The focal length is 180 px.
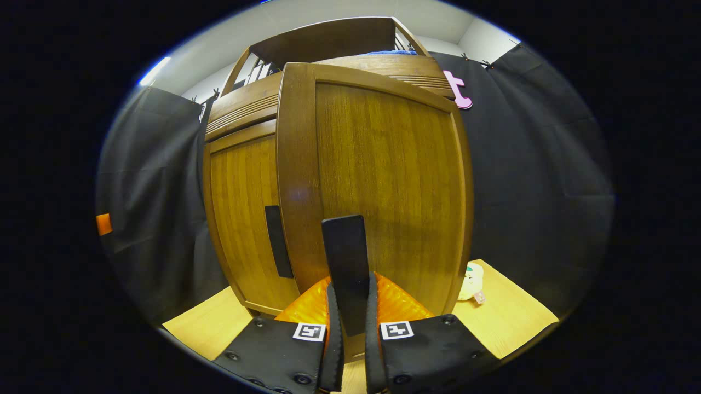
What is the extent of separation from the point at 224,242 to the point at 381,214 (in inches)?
13.79

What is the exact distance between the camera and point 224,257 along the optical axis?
0.313 m

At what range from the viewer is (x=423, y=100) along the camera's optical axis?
196 mm

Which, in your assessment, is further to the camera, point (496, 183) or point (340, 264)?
point (496, 183)

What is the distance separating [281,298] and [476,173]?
89.1 cm

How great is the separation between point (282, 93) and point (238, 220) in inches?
11.08

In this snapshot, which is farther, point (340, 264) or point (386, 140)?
point (386, 140)

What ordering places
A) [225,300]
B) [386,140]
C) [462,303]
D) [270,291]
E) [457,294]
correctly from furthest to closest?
[225,300] > [462,303] > [270,291] > [457,294] > [386,140]

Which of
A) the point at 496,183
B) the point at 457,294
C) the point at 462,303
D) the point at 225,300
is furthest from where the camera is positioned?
the point at 496,183

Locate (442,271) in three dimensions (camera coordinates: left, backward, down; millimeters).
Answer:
(-145, -232, 126)

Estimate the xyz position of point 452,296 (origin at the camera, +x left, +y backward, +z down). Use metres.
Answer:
(-0.199, -0.255, 0.213)

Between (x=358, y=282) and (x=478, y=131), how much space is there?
0.896 meters

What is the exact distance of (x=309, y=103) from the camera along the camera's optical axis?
146mm

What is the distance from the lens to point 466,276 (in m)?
0.459

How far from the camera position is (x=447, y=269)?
0.236 meters

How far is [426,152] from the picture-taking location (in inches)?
8.03

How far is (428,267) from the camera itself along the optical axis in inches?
8.62

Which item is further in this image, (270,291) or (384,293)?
(270,291)

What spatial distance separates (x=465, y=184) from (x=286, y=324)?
0.938 ft

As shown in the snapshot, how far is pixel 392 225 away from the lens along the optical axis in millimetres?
193

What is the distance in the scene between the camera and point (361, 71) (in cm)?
16.0

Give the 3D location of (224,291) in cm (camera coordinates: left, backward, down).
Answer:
(56.7, -52.1, 45.9)

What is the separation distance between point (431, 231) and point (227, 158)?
39.9 centimetres
